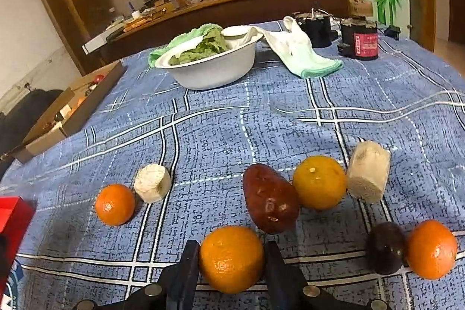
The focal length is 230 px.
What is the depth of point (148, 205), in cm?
18.1
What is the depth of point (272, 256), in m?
0.10
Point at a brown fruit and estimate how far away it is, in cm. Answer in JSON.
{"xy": [270, 204], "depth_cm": 11.8}
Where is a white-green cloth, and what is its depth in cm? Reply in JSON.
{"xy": [302, 46], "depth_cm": 25.1}
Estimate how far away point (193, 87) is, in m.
0.27
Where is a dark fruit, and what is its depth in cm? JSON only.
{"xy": [386, 247], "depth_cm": 9.0}
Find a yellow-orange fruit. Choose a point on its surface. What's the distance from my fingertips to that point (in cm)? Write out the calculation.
Where the fingertips would meet: pixel (231, 250), depth ≈ 12.9 cm
Yellow-orange fruit: pixel (319, 182), depth ≈ 11.9 cm
Ahead = object depth − fingertip depth = 11.9 − 12.9 = -1.0 cm
Right of the fingertips ≈ 4.8 cm
Down from the fingertips ≈ -3.9 cm
Distance = √(ahead² + right² + down²) = √((-1.0)² + 4.8² + (-3.9)²) = 6.3 cm
